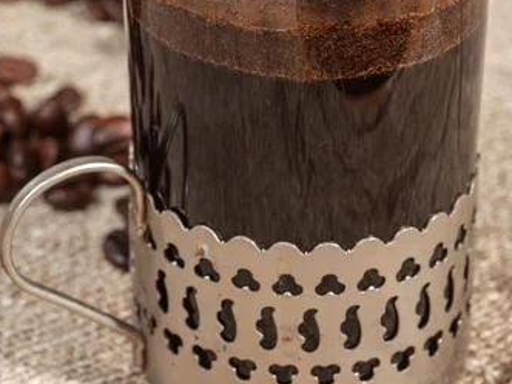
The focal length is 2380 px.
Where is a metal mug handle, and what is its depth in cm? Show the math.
Position in the image: (23, 207)
Endpoints: (60, 164), (82, 316)
Size in pixels = √((82 − 60)² + (316 − 164)²) = 154 px
Real size ≈ 2.9 cm
Distance = focal length × real size ÷ size in pixels = 2380 × 2.9 ÷ 154 = 44.8 cm
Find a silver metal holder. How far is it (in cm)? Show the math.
Position in the image: (287, 320)
Endpoints: (10, 273), (463, 347)
Size in pixels = √((463 − 10)² + (347 − 273)²) = 459 px
Real size ≈ 8.8 cm
Distance = focal length × real size ÷ size in pixels = 2380 × 8.8 ÷ 459 = 45.6 cm
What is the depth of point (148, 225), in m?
0.463
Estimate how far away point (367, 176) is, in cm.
43.9
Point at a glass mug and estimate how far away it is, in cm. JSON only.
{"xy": [296, 142], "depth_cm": 43.3}
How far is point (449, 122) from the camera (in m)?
0.445
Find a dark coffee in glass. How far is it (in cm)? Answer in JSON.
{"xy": [307, 23], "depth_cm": 41.9}
